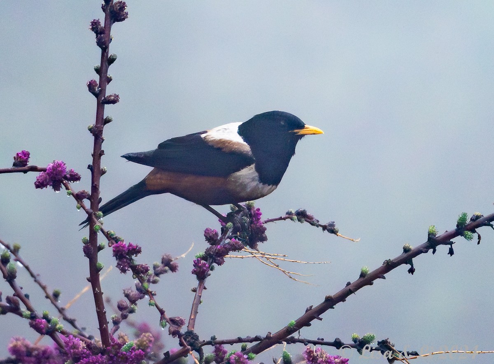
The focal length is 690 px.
estimated depth of the spot at column 191, row 148 - 74 cm
estimated depth of the bird near column 220, row 162 - 73 cm
depth at the spot at column 208, row 140 - 74 cm
the small stem near column 195, row 304 camera range - 56 cm
camera range to the spot at column 201, row 146 - 74 cm
viewer distance to the spot at column 290, row 125 - 74 cm
the small stem near column 195, row 304 to the bird near column 220, row 162 dist - 21 cm
